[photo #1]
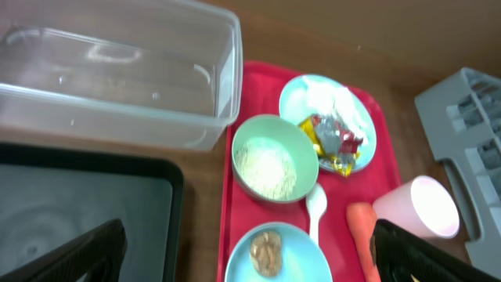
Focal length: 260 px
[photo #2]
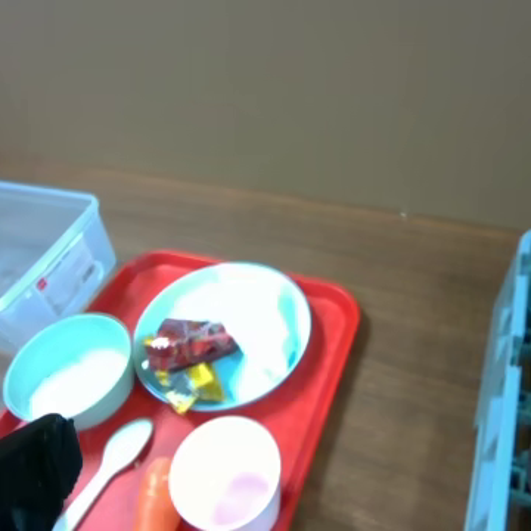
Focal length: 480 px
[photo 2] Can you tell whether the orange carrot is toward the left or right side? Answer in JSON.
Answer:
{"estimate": "left"}
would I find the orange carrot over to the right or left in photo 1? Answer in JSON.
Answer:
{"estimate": "right"}
